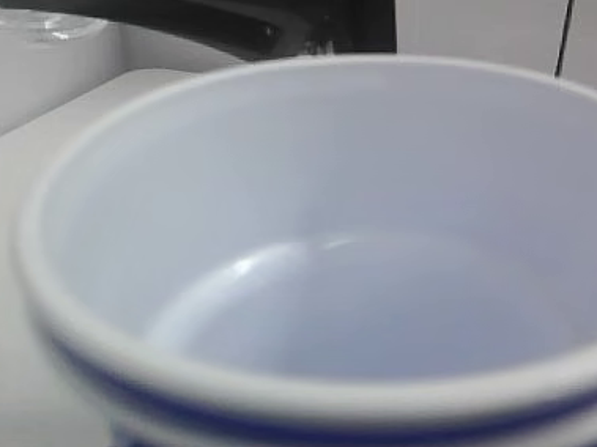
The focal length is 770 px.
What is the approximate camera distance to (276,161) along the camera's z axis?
11.2cm

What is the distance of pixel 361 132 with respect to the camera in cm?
11.3

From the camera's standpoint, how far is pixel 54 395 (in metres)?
0.316

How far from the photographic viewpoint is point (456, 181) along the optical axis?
11.3 cm

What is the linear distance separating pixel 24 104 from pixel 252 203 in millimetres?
504

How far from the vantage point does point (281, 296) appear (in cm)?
11.6

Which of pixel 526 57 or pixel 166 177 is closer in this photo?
pixel 166 177

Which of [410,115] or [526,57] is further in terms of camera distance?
[526,57]

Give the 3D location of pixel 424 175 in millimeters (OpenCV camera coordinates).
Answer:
(19, -7, 113)

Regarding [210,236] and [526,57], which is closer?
[210,236]

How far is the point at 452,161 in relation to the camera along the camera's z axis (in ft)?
0.367

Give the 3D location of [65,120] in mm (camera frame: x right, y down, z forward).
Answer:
(-166, -74, 573)

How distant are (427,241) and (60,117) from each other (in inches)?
19.96

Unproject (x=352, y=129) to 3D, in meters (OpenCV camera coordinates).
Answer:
(0.008, -0.014, 0.112)

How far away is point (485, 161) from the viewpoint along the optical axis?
4.35 inches

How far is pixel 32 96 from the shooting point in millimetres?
580

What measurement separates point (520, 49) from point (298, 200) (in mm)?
540

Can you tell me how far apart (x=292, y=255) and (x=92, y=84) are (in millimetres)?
566

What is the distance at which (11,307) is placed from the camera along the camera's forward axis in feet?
1.212

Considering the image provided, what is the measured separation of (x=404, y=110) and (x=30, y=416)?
0.244 metres
